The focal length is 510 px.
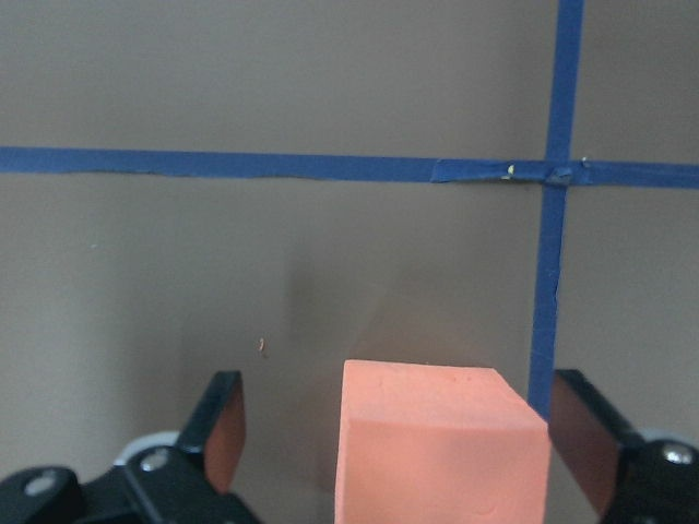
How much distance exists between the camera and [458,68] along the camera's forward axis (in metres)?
0.200

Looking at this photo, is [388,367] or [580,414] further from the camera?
[388,367]

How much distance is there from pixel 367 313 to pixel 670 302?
126 millimetres

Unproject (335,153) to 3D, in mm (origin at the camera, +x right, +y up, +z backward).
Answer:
(-9, 42, -202)

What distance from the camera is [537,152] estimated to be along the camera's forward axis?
0.669 feet

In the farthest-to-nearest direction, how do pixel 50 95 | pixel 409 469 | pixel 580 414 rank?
pixel 50 95, pixel 409 469, pixel 580 414

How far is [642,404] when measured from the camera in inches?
8.45

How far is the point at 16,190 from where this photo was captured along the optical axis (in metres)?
0.199

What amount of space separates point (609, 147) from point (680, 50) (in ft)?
0.155

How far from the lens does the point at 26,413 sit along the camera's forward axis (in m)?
0.207

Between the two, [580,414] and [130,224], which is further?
[130,224]

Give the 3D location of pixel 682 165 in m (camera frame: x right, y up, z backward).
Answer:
(0.131, 0.038, -0.206)

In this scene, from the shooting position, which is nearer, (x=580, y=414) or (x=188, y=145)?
(x=580, y=414)

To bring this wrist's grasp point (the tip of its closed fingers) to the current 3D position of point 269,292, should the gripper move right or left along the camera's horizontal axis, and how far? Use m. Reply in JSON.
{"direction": "left", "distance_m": 0.047}

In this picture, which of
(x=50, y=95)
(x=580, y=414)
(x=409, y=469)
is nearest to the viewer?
(x=580, y=414)

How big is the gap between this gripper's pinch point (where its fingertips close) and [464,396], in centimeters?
3.3

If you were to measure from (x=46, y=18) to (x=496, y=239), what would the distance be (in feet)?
0.638

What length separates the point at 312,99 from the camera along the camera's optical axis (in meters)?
0.199

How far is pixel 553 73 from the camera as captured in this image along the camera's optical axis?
7.93 inches

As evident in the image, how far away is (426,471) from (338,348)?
0.224 ft

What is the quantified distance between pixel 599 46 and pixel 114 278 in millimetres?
213

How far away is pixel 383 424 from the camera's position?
0.152 meters

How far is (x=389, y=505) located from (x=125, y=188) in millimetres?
151

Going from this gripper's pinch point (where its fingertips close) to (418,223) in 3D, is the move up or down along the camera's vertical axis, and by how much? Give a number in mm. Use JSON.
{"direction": "up", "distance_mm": 54}

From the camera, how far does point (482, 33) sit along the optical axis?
7.85 inches

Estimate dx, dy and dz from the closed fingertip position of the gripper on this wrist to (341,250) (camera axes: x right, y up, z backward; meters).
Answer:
(-0.018, 0.043, -0.046)

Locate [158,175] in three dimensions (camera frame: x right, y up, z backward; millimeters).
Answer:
(-78, 33, -200)
